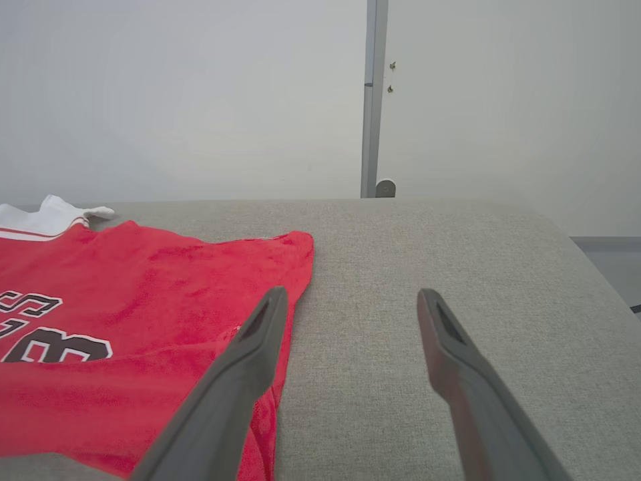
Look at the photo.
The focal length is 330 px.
What depth would a depth sensor at the camera report for point column 328, row 143? (in m) No need to be exact. Number only.
0.63

Distance, point column 56, row 419 to point column 449, row 105? (in m) No need to be exact. Number only.
0.71

Is it point column 56, row 419 or point column 551, row 41 that's farther from the camera?
point column 551, row 41

what depth is point column 352, row 335 at
(in m) No need to be exact. Number only.
0.26

